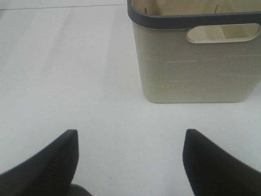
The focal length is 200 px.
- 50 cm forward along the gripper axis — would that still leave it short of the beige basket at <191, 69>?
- no
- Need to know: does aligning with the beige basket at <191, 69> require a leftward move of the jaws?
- no
